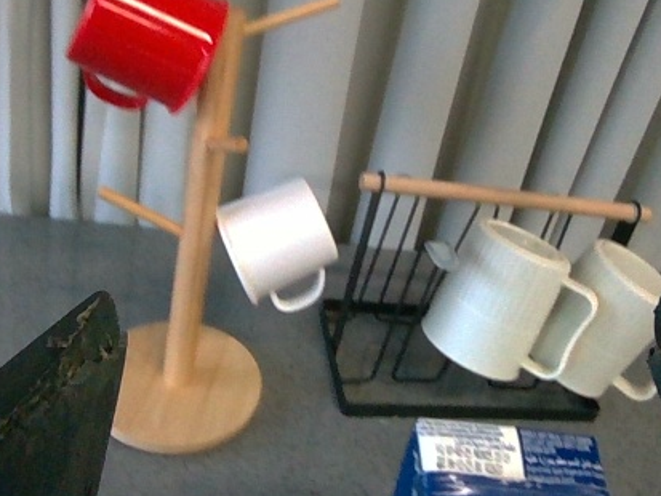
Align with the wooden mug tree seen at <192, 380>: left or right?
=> left
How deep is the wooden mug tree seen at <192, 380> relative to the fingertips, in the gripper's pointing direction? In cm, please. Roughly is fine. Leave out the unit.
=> 26
